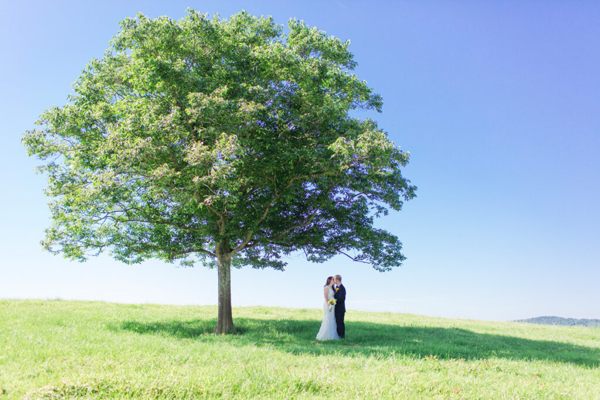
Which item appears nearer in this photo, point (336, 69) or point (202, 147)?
point (202, 147)

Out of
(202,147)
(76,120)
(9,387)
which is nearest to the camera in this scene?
(9,387)

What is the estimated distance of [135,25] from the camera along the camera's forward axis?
629 inches

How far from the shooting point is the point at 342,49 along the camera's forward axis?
17.2 metres

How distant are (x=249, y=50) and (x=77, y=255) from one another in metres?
12.2

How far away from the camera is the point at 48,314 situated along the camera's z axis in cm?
1875

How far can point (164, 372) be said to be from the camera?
26.9ft

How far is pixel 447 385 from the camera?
836 centimetres

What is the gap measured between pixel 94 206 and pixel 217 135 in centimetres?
585

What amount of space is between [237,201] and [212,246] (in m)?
5.41

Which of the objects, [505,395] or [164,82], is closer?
[505,395]

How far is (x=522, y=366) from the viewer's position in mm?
11344

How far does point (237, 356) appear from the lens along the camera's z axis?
10.1 m

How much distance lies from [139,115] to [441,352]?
13925 mm

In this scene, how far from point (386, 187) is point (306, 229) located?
432 cm

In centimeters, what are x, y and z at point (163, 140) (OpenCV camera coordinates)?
(-515, -223, 1442)

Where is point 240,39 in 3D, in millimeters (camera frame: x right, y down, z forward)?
(-2692, -7266, 17344)

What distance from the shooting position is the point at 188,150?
45.6 feet

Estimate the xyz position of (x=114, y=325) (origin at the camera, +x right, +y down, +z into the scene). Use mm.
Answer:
(-8348, 5645, 17250)

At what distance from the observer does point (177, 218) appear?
17969 mm

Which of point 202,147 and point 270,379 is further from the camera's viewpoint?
point 202,147

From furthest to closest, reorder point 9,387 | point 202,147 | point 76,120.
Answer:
1. point 76,120
2. point 202,147
3. point 9,387

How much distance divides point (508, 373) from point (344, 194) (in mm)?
10201
